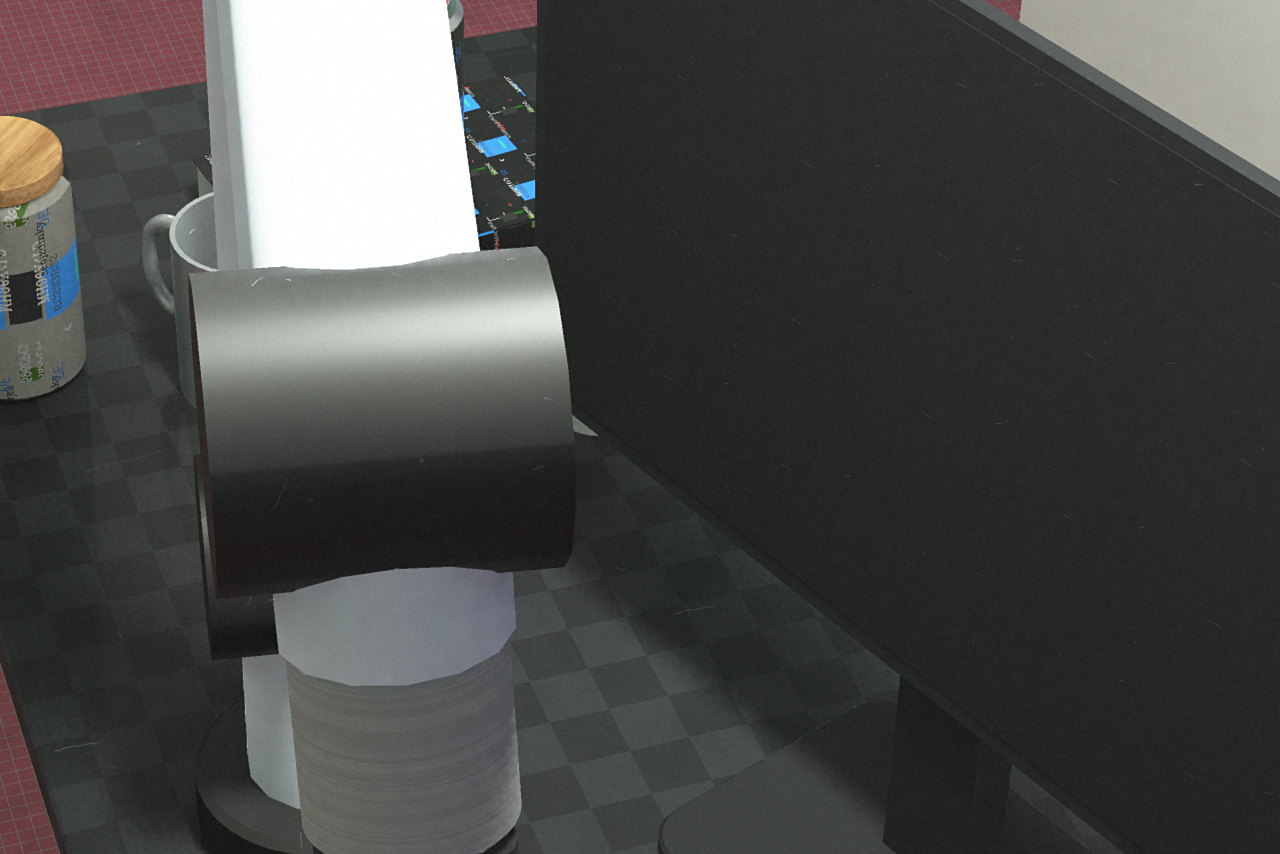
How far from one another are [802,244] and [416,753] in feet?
1.82

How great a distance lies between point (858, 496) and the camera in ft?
5.18

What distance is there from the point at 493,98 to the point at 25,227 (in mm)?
381

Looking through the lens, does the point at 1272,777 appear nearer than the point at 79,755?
Yes

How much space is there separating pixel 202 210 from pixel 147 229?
0.126ft

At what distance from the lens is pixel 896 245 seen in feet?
4.86

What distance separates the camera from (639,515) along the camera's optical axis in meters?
1.91

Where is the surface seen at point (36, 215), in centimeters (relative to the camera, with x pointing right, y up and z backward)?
(-33.4, 11.7, -189.0)

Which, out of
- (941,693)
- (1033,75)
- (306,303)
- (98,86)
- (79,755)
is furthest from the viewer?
(98,86)

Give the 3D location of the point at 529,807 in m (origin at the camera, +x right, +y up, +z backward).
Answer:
(-0.056, -0.192, -1.726)

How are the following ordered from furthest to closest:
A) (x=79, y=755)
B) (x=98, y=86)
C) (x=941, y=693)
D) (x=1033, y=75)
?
(x=98, y=86) → (x=79, y=755) → (x=941, y=693) → (x=1033, y=75)

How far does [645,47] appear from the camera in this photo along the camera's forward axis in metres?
1.57

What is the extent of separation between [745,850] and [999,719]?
190 millimetres

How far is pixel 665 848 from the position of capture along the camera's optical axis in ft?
5.56

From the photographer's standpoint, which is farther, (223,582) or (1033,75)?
(1033,75)

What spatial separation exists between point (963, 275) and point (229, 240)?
0.31m

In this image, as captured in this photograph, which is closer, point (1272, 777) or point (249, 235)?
point (249, 235)

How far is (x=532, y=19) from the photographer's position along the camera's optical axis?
396.4cm

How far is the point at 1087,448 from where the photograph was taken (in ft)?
4.70

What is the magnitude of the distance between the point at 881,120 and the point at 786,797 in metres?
0.42

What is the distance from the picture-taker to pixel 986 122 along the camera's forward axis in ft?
4.59

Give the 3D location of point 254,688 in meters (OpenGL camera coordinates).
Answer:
(-0.185, -0.126, -1.641)

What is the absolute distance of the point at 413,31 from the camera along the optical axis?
1072 millimetres
